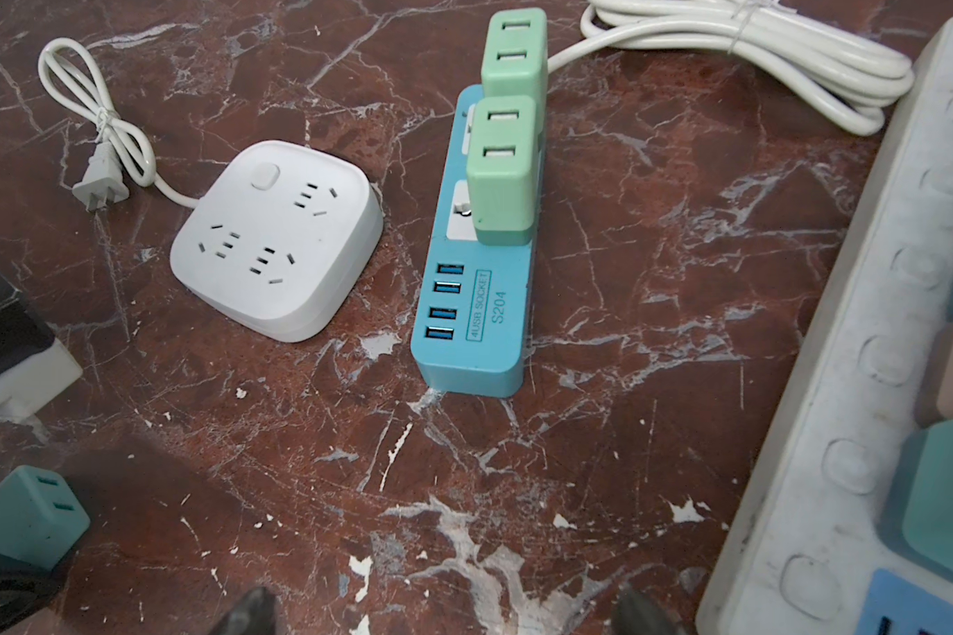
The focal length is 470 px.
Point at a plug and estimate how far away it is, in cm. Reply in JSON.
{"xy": [97, 190], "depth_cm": 31.6}
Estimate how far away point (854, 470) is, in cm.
16.2
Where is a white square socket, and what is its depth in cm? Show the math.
Pixel: (282, 230)
Edges: (228, 315), (334, 156)
Size in the image = √((334 − 228)² + (315 − 156)²) = 191 px
Physical size ≈ 10.1 cm
Distance from the camera = focal length × physical size ÷ size in the image = 470 × 10.1 ÷ 191 = 24.9 cm
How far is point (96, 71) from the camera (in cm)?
34.3
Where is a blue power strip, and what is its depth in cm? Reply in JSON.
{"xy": [471, 323], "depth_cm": 20.9}
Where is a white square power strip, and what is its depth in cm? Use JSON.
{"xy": [804, 554], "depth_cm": 15.6}
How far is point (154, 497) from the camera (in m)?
0.238
